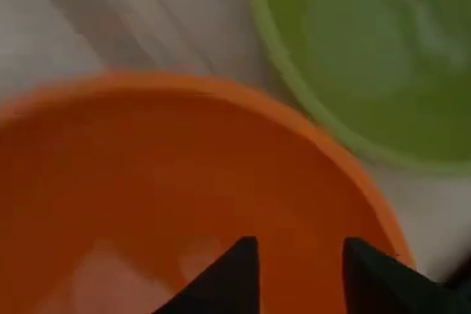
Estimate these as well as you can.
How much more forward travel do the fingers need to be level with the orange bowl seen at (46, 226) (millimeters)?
88 millimeters
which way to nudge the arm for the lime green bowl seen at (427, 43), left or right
right
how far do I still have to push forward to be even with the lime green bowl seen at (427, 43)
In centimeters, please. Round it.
19 centimeters
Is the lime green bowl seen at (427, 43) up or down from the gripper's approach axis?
up
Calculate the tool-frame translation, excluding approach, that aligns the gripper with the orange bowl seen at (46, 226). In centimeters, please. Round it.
left: 12 centimeters; down: 4 centimeters
